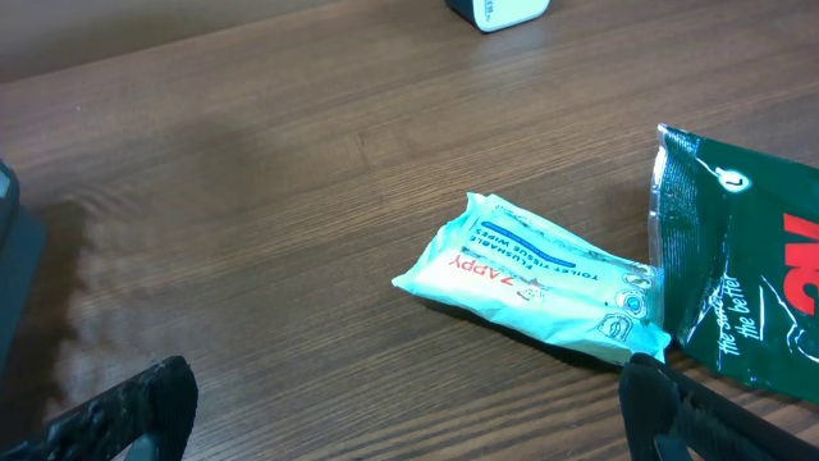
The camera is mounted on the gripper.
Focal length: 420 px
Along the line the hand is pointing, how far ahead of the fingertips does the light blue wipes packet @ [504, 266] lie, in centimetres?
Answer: approx. 9.6 centimetres
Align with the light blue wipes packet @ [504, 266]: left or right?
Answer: right
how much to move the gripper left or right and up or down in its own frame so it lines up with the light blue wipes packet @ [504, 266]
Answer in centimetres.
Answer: 4.4 centimetres to the right, then 2.8 centimetres down
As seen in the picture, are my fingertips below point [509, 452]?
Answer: no
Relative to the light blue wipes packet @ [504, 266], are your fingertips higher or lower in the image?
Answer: lower
